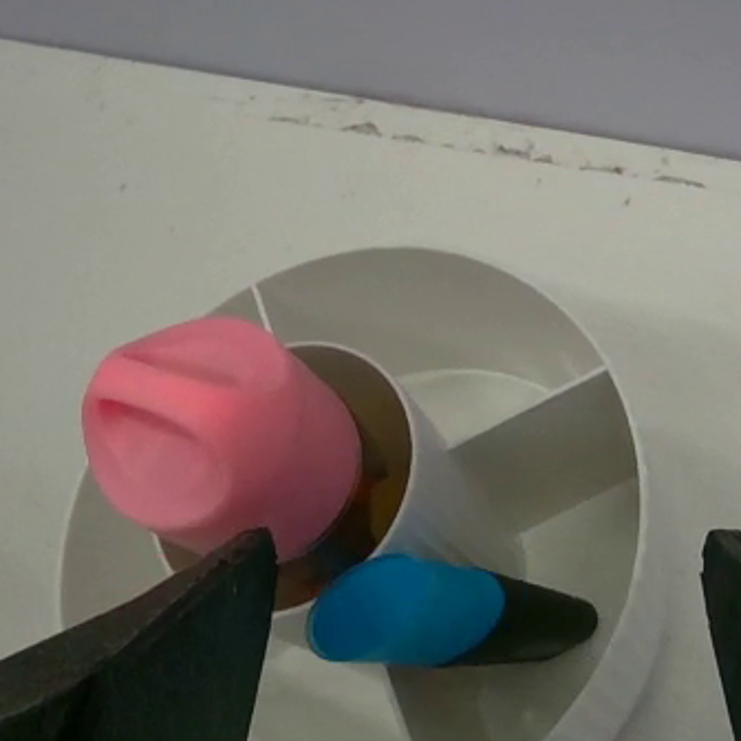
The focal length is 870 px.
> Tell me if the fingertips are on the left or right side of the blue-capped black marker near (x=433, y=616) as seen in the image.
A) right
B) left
A
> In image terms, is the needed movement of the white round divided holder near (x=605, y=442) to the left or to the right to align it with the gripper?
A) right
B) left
B
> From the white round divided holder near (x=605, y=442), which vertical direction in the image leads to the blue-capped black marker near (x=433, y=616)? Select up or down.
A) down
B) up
A
